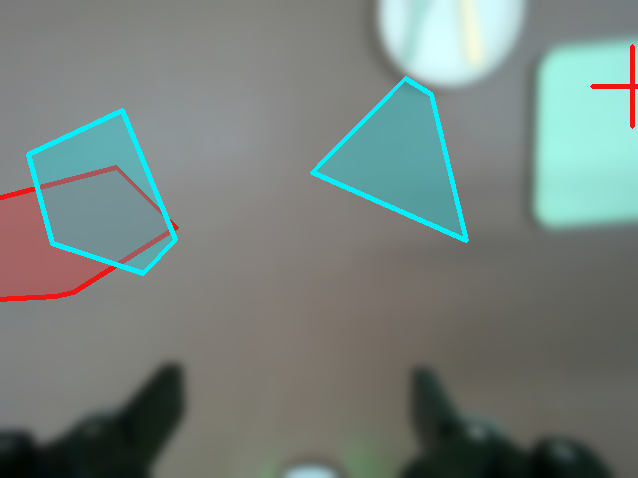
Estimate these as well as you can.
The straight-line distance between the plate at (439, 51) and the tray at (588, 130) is 26.0 cm.
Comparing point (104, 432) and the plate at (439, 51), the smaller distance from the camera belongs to point (104, 432).
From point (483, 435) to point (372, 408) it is 63.3 cm.
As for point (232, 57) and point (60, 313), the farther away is point (60, 313).
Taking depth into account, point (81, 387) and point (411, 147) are 70.1 cm apart.
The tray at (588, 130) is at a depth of 58.3 cm.
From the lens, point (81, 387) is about 68.0 cm away.
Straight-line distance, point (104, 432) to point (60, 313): 66.9 cm.
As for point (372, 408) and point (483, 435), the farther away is point (372, 408).
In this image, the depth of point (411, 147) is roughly 59.2 cm.
